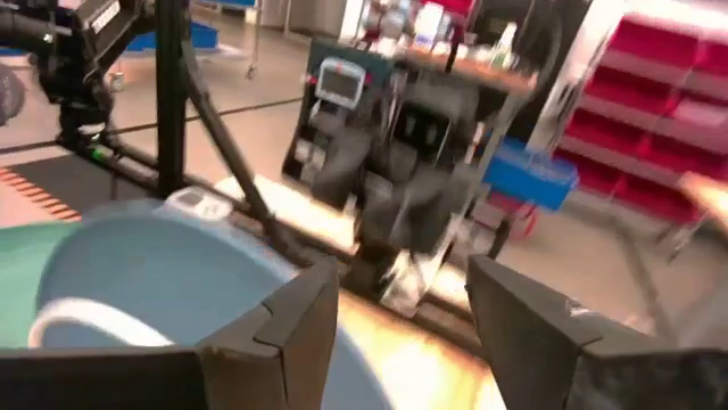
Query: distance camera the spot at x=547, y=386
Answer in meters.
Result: about 0.067 m
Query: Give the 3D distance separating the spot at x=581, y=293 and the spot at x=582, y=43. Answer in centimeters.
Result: about 214.7 cm
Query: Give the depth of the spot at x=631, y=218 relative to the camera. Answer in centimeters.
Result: about 299.9 cm
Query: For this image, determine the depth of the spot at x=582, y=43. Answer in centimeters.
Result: about 302.1 cm
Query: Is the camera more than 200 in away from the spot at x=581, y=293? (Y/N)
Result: N
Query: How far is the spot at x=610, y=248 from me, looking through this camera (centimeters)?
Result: about 265.5 cm
